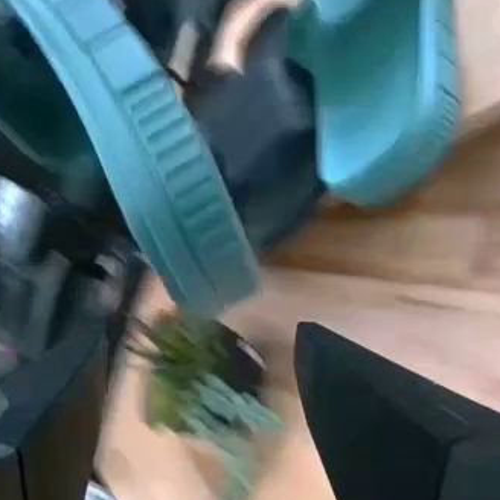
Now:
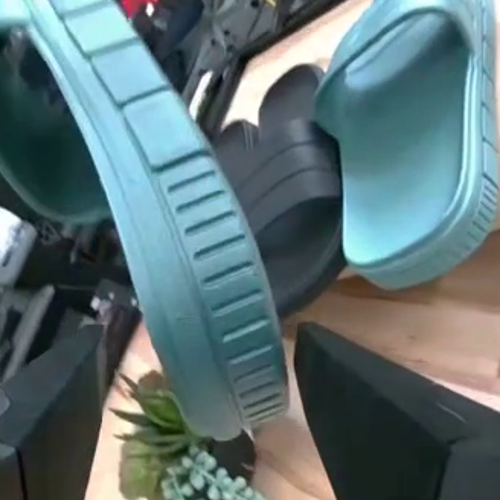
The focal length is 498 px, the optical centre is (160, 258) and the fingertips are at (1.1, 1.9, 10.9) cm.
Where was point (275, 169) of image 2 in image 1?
[252, 108]
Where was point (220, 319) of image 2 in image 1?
[192, 225]
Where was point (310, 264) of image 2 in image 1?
[293, 195]
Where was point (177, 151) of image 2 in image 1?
[137, 76]
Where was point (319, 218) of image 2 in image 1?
[298, 149]
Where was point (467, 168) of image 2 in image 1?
[424, 80]
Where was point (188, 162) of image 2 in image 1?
[147, 84]
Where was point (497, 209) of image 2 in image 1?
[456, 120]
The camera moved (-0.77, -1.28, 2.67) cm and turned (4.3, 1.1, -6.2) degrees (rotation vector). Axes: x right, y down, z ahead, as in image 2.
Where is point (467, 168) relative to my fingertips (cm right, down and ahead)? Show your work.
In image 1: (424, 80)
Lens distortion: small
With the camera's turn undone = (424, 80) rotated by (-4.3, -1.1, 6.2) degrees = (422, 150)
Parallax in x = 422 − 467 = -45 px
Pixels from centre = 422 − 160 = 262 px
Depth = (focal length × move right − pixels from centre × move ahead) ÷ parallax = (498 × (-0.77) − 262 × 2.67) ÷ (-45) = (-383.46 − 699.54) ÷ (-45) = -1083 ÷ (-45) = 24.1 cm
Right of the camera ≈ 15.1 cm
Down from the camera ≈ -4.4 cm
From the fingertips = (right, down, depth) − fingertips = (15.1, -4.4, 24.1) − (1.1, 1.9, 10.9) = (14.0, -6.3, 13.2) cm
Between the fingers? no
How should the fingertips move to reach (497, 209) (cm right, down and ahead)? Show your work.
In image 1: (456, 120)
Lens distortion: small
With the camera's turn undone = (456, 120) rotated by (-4.3, -1.1, 6.2) degrees = (450, 192)
Parallax in x = 450 − 497 = -47 px
Pixels from centre = 450 − 160 = 290 px
Depth = (focal length × move right − pixels from centre × move ahead) ÷ parallax = (498 × (-0.77) − 290 × 2.67) ÷ (-47) = (-383.46 − 774.3) ÷ (-47) = -1157.76 ÷ (-47) = 24.6 cm
Right of the camera ≈ 16.8 cm
Down from the camera ≈ -2.5 cm
From the fingertips = (right, down, depth) − fingertips = (16.8, -2.5, 24.6) − (1.1, 1.9, 10.9) = (15.7, -4.4, 13.7) cm
Between the fingers? no
